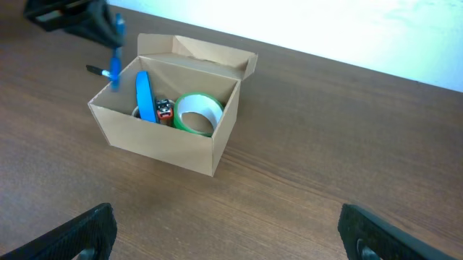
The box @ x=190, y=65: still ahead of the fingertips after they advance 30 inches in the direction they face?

no

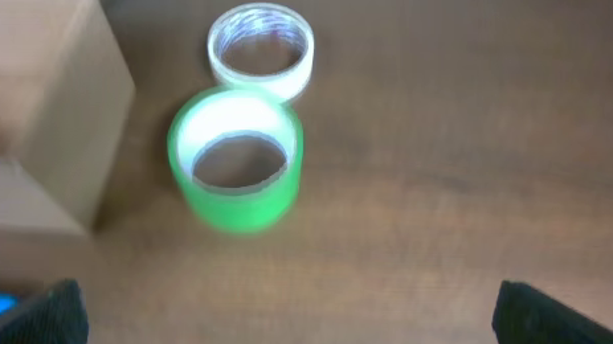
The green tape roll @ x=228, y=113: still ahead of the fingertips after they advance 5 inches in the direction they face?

yes

